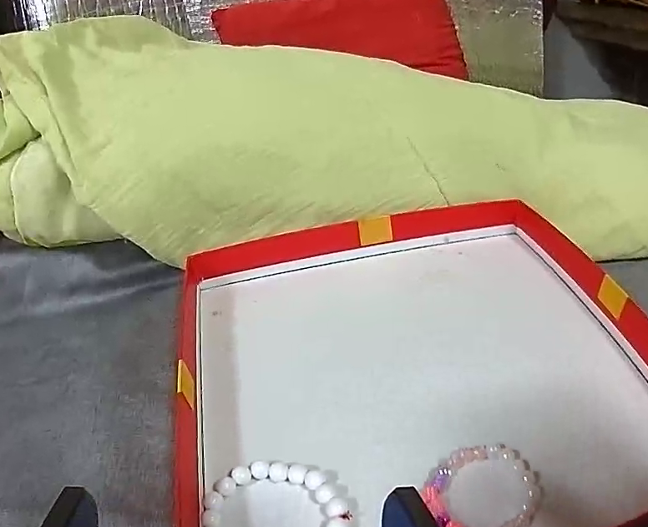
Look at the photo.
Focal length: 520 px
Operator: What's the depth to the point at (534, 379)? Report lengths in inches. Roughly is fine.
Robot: 10 in
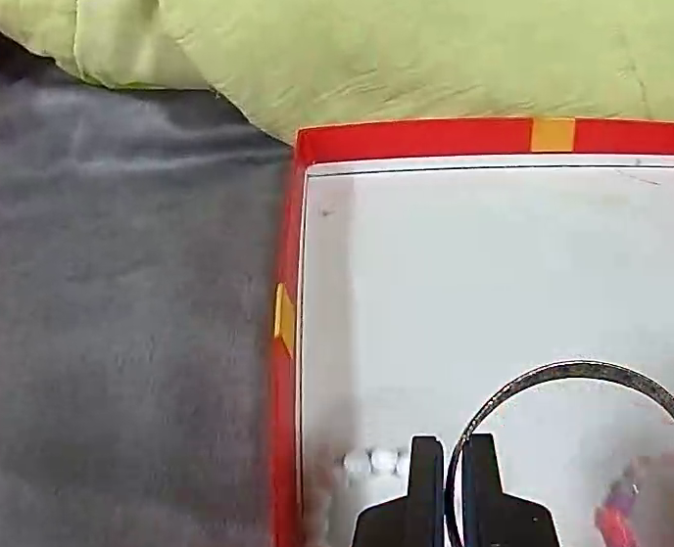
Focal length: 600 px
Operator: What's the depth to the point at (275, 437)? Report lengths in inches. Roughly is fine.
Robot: 7 in
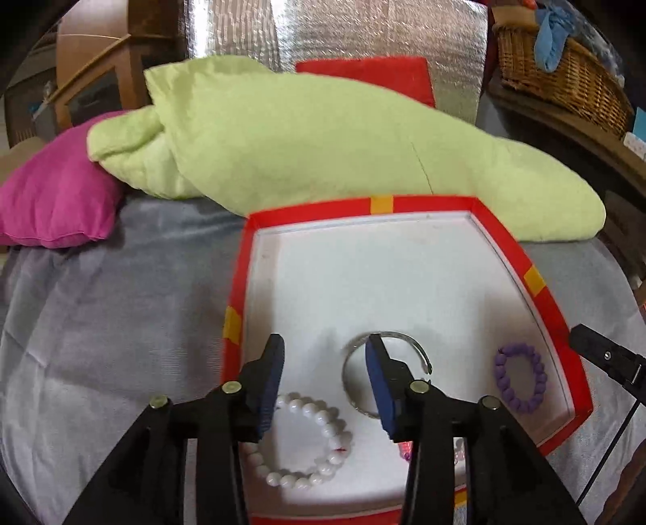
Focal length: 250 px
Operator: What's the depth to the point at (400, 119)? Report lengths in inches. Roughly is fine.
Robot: 8 in
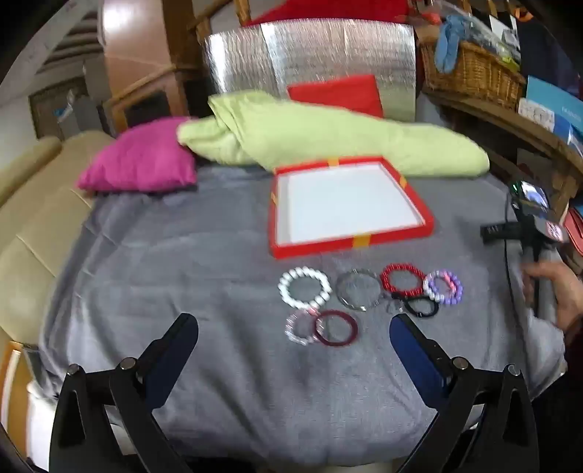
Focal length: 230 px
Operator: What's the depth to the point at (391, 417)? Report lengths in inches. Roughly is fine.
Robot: 6 in
